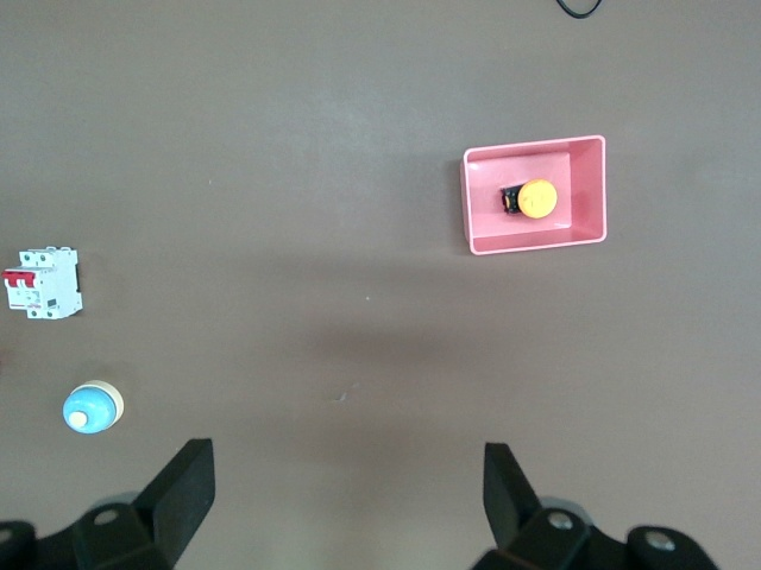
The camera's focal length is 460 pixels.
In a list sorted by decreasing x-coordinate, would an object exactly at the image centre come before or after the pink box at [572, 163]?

After.

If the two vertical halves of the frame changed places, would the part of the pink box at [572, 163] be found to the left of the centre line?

Yes.

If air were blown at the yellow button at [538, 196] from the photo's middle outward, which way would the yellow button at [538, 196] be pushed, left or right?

Right.

